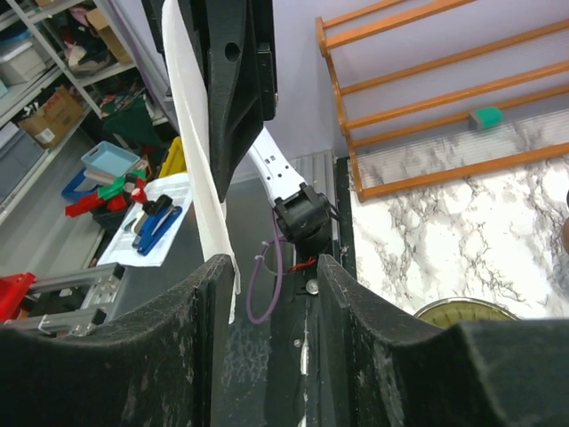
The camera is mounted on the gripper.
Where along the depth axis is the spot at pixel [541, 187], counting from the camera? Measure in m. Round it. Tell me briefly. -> Looks like 0.59m.
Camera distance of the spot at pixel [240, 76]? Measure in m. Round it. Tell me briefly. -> 0.21m or so.
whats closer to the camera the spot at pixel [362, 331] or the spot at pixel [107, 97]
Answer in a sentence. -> The closer one is the spot at pixel [362, 331].
